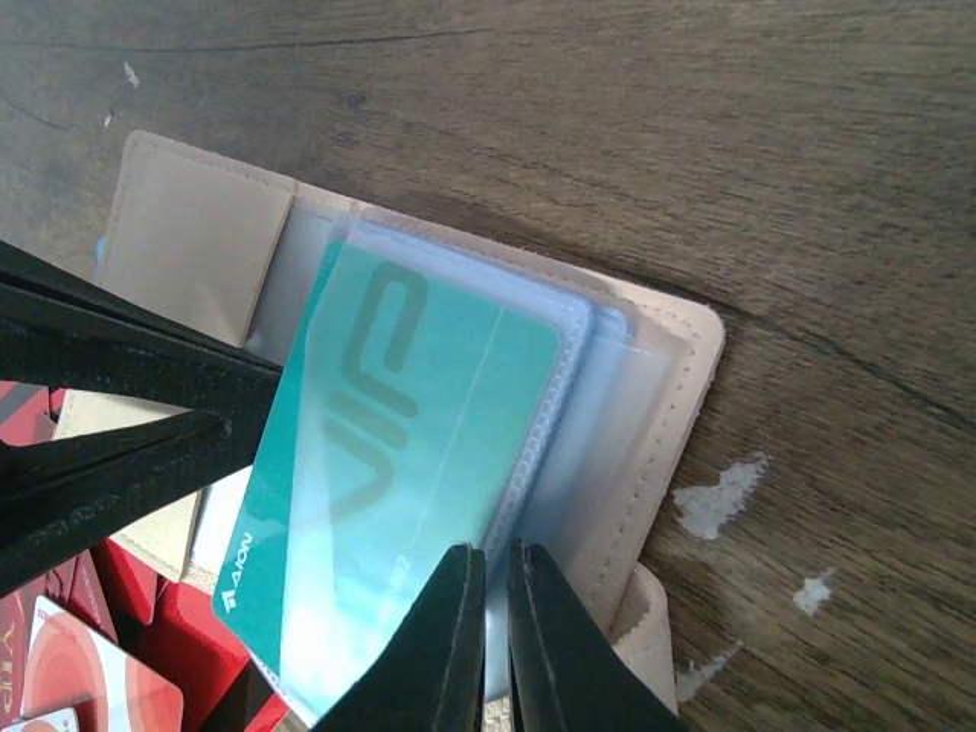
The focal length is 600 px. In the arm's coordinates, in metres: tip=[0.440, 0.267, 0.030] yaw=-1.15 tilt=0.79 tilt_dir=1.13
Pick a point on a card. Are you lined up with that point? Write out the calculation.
Card: pixel (83, 671)
Where the gripper would land if lowered straight down: (496, 580)
Offset right in the picture ≈ -0.147 m
Offset up in the picture ≈ -0.045 m
Picture right, in the arm's axes = (cos(yaw), sin(yaw)) = (cos(-1.15), sin(-1.15)) = (0.408, -0.913)
Picture up, in the arm's axes = (-sin(yaw), cos(yaw)) = (0.913, 0.408)
Move = offset right × picture right + offset up × picture up = -0.147 × (0.408, -0.913) + (-0.045) × (0.913, 0.408) = (-0.101, 0.116) m
Goal = tip + move = (0.440, 0.267) + (-0.101, 0.116) = (0.339, 0.383) m
Distance to move = √((-0.101)² + 0.116²) = 0.154 m
Lined up (within 0.02 m)? 0.154 ≥ 0.02, so no
